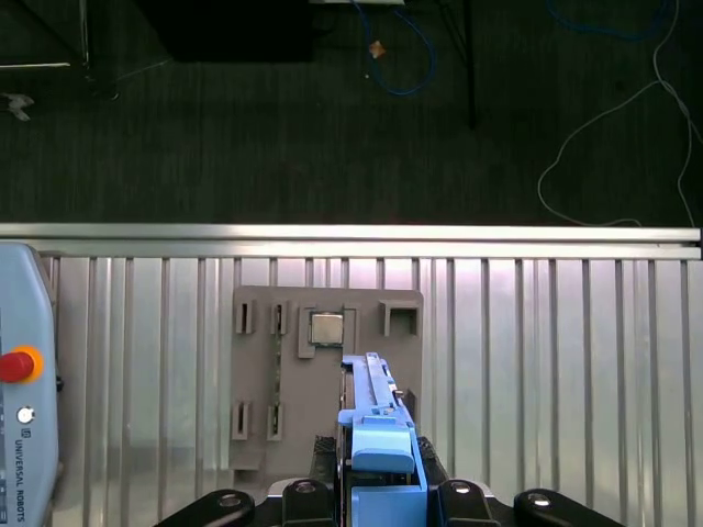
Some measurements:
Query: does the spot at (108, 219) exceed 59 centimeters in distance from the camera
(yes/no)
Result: yes
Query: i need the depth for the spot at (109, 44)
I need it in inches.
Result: 50.9 inches, roughly.
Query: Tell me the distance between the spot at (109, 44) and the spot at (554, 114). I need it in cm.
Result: I get 137.8 centimeters.
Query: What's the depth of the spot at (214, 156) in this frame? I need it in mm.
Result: I'd say 1297 millimeters.
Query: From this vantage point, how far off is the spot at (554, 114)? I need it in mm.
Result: 1349 millimeters.
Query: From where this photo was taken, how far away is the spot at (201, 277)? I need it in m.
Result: That's 0.479 meters.
